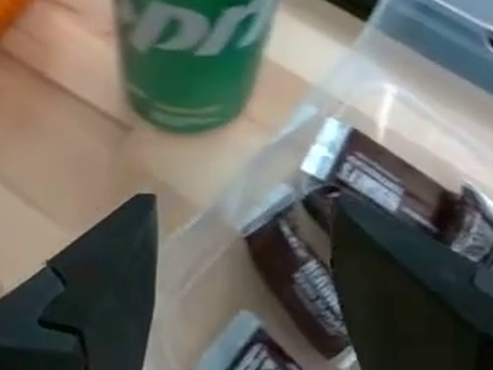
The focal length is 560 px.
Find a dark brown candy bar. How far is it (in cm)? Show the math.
Pixel: (293, 270)
Endpoints: (261, 224), (354, 358)
Size in pixels = sqrt((354 - 261)^2 + (358 - 224)^2) = 163 px
Actual size: about 6.2 cm
Depth = focal length * actual size / size in pixels = 560 * 6.2 / 163 = 21.3 cm
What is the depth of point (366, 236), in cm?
8.8
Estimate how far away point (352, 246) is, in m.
0.094
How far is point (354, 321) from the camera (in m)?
0.094
